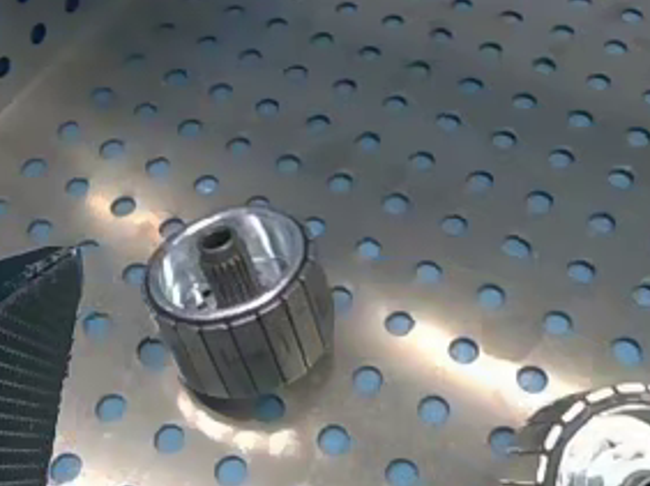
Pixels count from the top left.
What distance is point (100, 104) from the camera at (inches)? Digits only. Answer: 11.5
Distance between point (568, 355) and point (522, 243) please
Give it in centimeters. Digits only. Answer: 3.7
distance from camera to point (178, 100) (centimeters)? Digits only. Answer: 29.1
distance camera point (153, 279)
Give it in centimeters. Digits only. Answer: 21.3
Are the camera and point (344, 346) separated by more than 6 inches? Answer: Yes.
